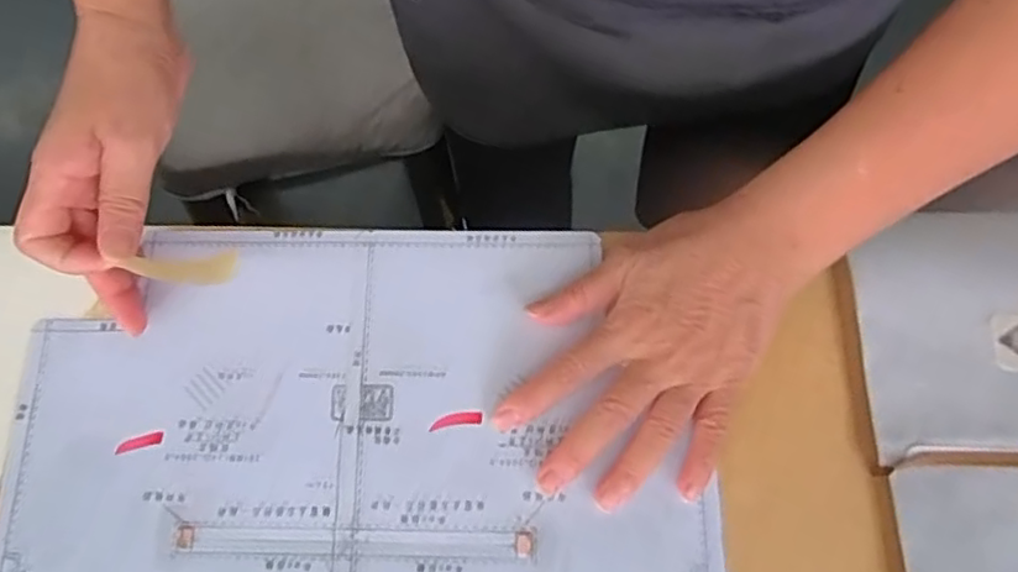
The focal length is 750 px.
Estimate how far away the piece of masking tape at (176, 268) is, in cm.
38.1
